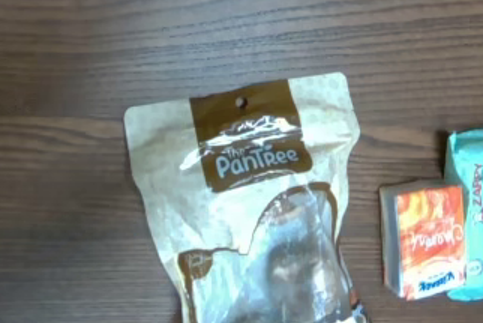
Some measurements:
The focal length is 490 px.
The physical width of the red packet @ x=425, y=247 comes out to 55 millimetres.
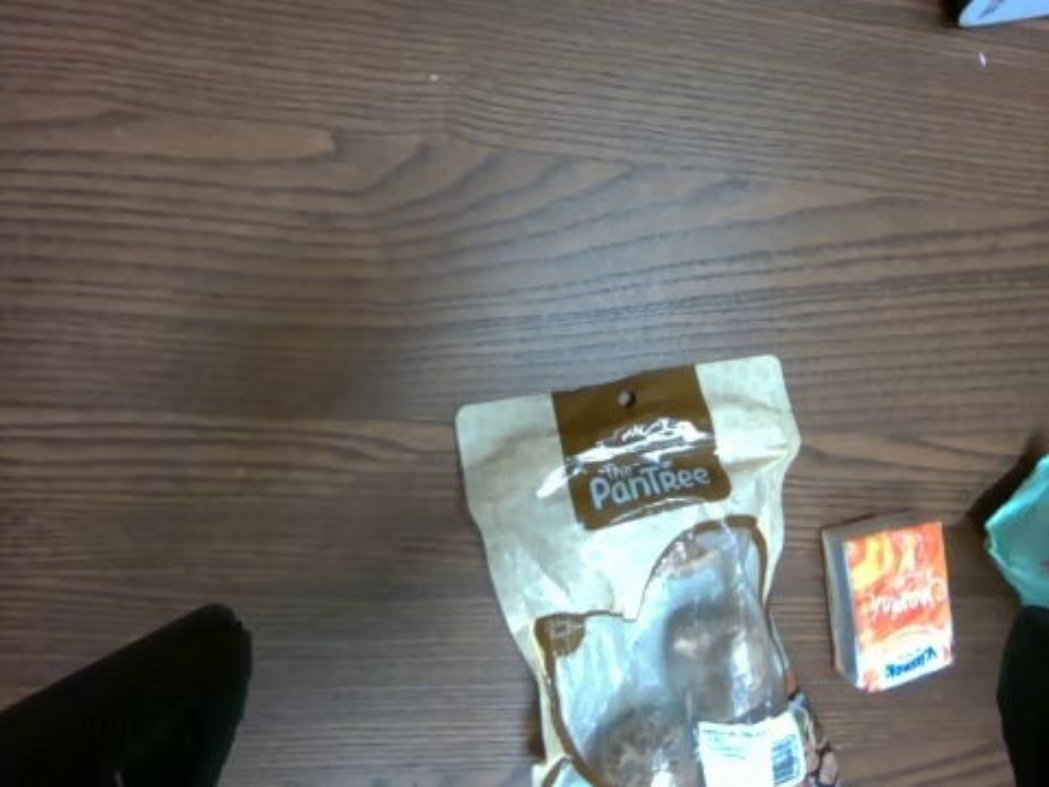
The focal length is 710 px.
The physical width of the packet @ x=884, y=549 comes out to 55 millimetres.
